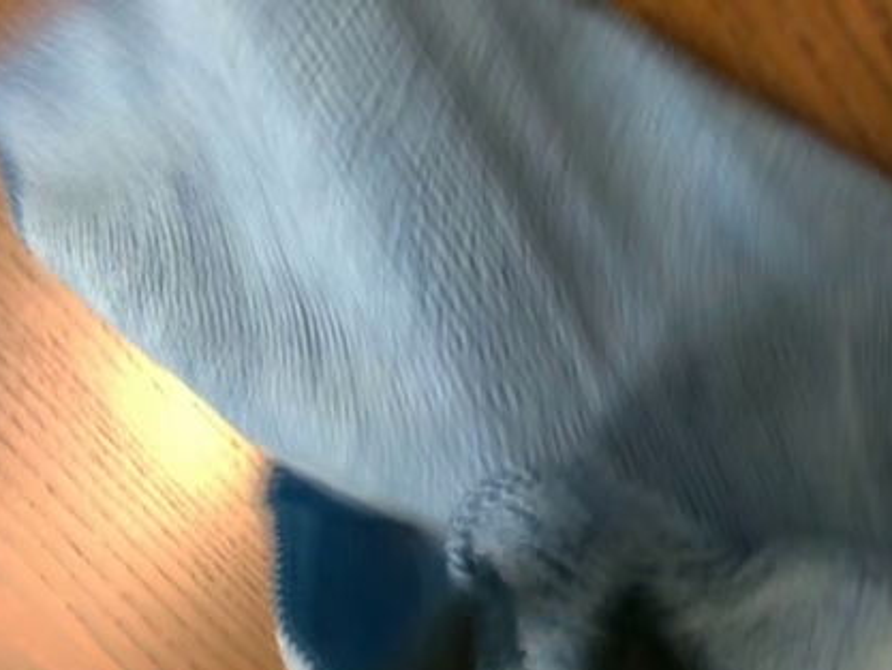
| jaw alignment to the cloth near 572,317 (centimeters) | right 0.9 and up 1.8 |
| the cloth near 572,317 approach-axis distance ahead of gripper (centimeters) | 8.2 |
